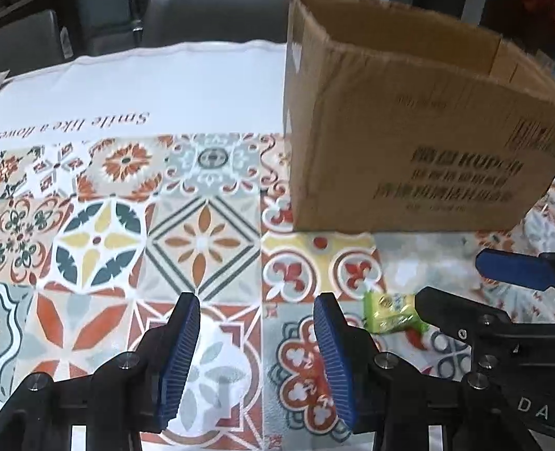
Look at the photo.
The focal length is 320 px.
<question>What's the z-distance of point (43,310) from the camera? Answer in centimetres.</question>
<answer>18.7 centimetres</answer>
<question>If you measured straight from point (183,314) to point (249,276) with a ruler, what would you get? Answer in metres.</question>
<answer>0.118 metres</answer>
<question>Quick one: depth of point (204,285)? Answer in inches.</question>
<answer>8.5 inches</answer>
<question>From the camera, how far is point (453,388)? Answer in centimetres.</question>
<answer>7.1 centimetres</answer>
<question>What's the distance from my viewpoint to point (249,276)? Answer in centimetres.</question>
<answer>22.3 centimetres</answer>
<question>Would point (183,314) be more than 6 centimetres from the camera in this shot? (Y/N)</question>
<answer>Y</answer>
